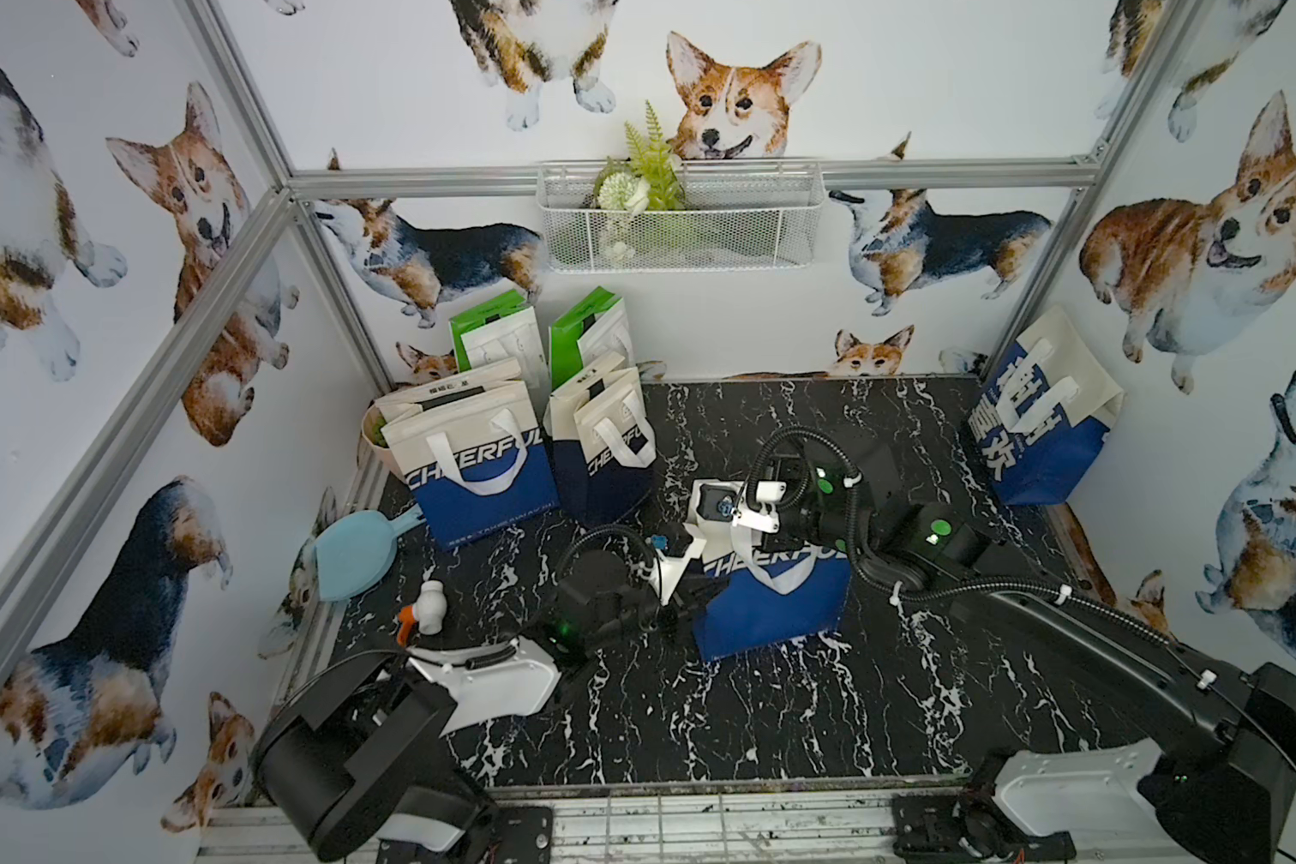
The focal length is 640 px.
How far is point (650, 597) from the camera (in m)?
0.738
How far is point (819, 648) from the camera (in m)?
0.905
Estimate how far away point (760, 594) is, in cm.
81.1
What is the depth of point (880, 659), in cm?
89.6
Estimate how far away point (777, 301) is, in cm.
115.2
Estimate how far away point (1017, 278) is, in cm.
111.5
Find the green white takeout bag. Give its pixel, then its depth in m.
(501, 332), 0.966 m
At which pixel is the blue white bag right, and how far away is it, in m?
(1036, 402), 0.965 m
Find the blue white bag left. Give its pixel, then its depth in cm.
(470, 448), 90.4 cm
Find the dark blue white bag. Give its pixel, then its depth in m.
(603, 456), 0.901 m
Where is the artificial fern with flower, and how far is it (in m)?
(624, 196), 0.843 m
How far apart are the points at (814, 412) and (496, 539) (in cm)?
61.1
